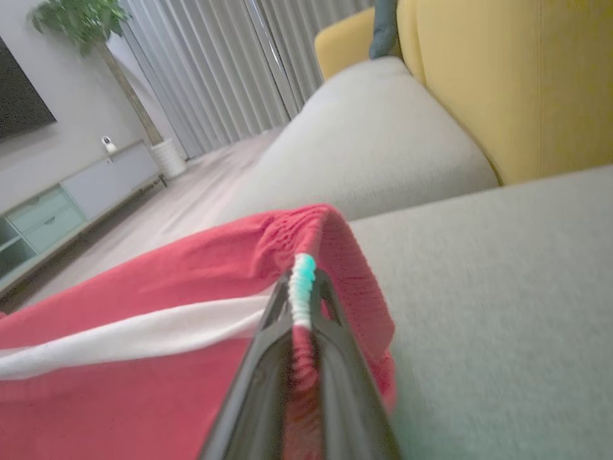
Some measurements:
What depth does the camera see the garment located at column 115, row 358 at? About 123 mm.
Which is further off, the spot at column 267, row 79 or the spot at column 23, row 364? The spot at column 267, row 79.
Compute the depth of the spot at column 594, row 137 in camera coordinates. About 383 mm.
